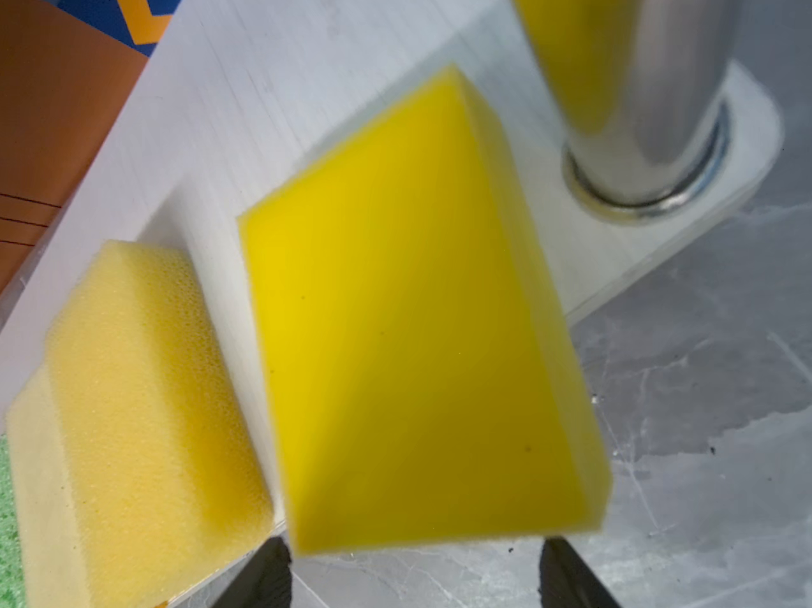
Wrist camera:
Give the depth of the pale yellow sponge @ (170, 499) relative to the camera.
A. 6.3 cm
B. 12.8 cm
B. 12.8 cm
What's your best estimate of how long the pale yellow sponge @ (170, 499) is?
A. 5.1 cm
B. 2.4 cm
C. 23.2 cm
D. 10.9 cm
D. 10.9 cm
